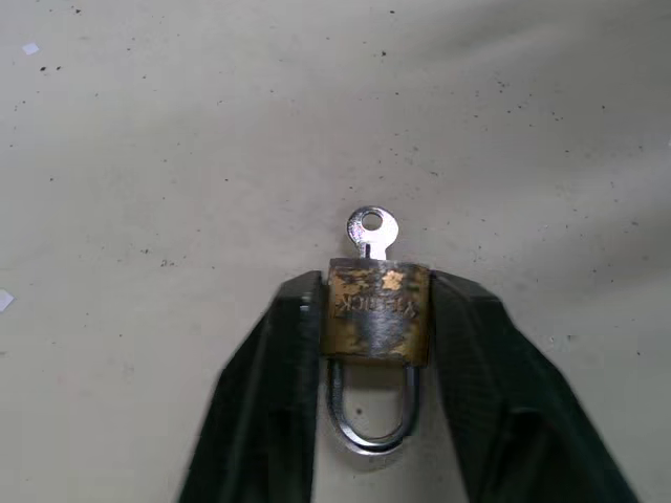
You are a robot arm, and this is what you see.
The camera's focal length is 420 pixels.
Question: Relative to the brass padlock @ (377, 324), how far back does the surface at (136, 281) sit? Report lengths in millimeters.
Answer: Approximately 21 mm

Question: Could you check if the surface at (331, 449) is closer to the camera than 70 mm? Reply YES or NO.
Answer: NO

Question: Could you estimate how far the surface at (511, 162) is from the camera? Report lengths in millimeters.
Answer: Approximately 114 mm

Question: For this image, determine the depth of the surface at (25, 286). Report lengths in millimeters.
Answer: Approximately 108 mm

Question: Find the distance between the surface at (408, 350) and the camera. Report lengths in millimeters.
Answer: Approximately 88 mm

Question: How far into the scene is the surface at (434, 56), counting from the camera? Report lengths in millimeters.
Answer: Approximately 128 mm

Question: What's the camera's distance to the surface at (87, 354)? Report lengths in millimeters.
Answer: Approximately 102 mm

